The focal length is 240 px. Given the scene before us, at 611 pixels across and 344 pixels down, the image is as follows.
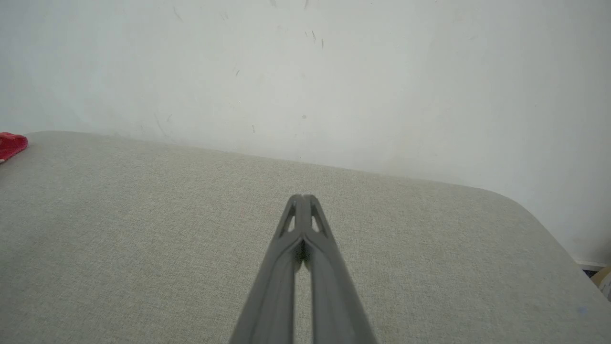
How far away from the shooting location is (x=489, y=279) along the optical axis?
0.254m

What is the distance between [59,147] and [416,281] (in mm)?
639

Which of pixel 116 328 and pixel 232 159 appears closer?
pixel 116 328

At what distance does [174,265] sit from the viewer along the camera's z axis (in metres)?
0.236

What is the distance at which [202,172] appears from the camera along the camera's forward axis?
1.266 feet

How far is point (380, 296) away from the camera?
23.0cm

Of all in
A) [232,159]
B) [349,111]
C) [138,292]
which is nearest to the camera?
[138,292]

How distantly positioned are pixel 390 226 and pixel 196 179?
294 mm

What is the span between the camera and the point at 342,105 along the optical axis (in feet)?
1.663

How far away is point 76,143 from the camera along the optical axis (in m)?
0.448

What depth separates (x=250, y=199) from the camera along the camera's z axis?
0.332m

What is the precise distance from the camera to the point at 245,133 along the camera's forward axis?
1.936 feet

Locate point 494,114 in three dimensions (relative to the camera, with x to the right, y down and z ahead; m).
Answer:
(0.373, -0.149, 0.458)

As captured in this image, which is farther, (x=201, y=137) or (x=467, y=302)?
(x=201, y=137)

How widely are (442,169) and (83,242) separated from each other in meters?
0.643

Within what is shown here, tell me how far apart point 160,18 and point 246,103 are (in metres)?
0.236

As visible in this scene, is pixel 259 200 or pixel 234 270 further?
pixel 259 200

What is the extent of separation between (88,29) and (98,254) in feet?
1.900

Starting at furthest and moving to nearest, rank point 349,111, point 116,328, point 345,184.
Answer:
point 349,111, point 345,184, point 116,328

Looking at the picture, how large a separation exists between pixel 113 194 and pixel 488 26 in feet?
2.111

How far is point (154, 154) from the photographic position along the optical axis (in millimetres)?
431

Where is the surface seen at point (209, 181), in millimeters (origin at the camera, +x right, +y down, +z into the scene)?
(-152, -13, 364)

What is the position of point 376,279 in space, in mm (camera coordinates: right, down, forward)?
(73, 94, 245)
